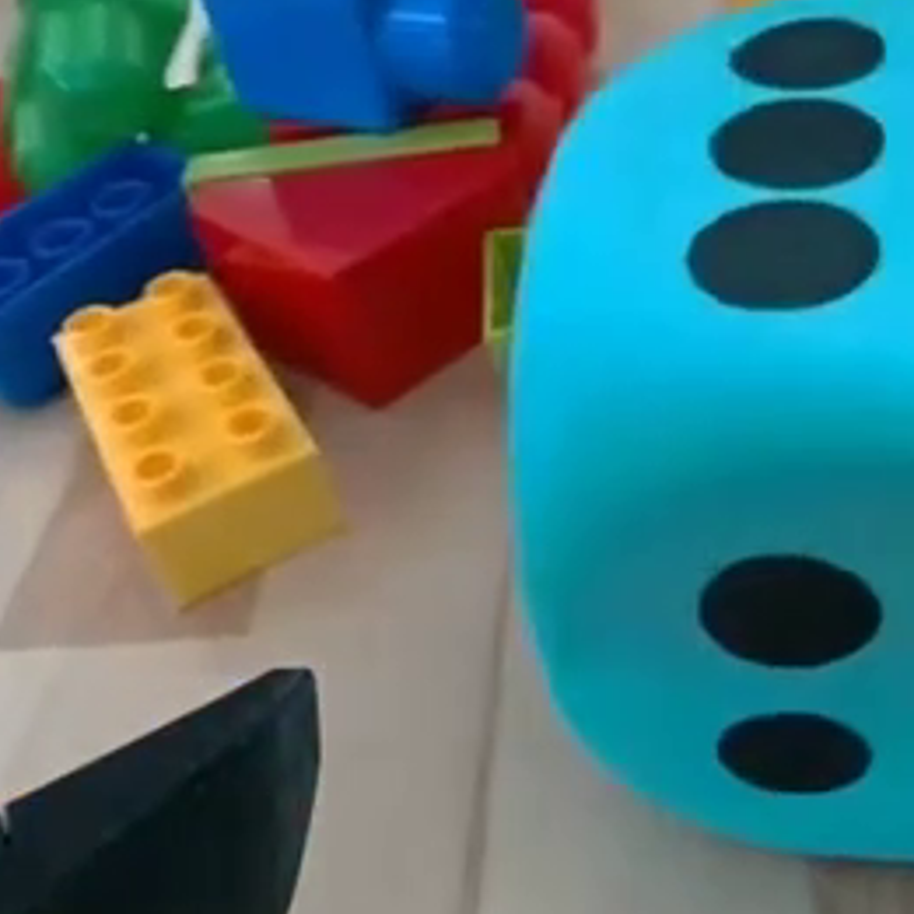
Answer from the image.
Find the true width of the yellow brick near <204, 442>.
31 mm
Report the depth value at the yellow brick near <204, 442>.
189 mm
